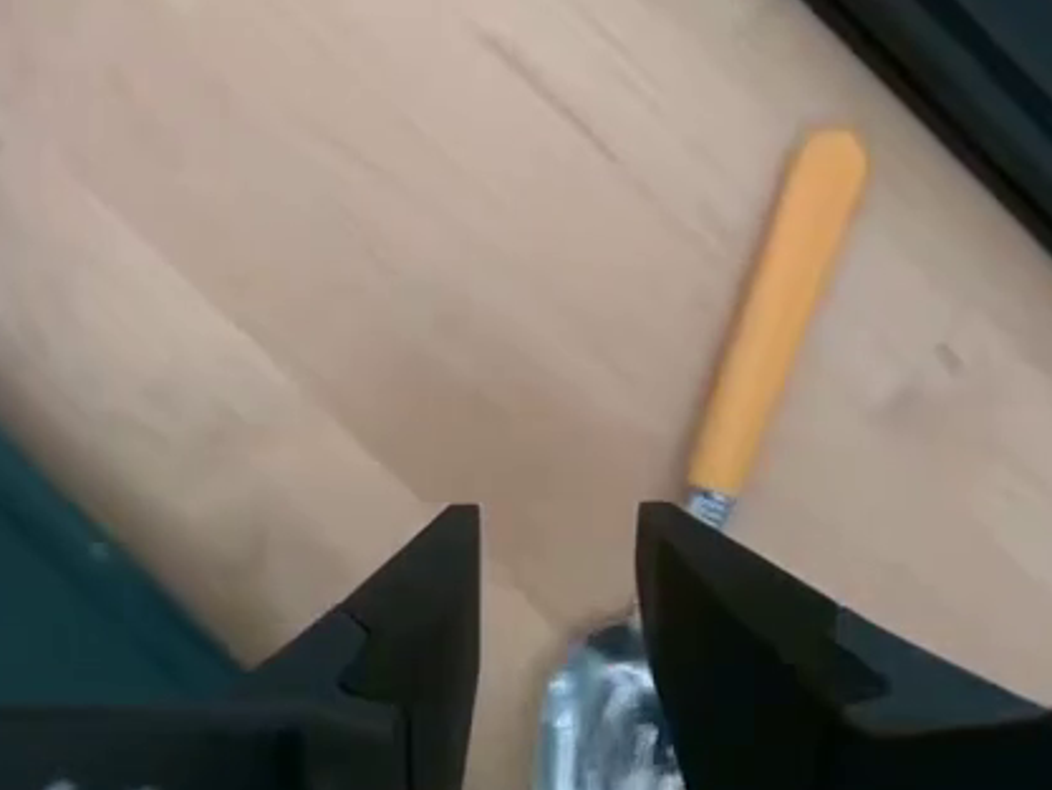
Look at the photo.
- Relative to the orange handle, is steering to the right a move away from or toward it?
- toward
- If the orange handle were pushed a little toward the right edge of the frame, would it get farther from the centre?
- yes
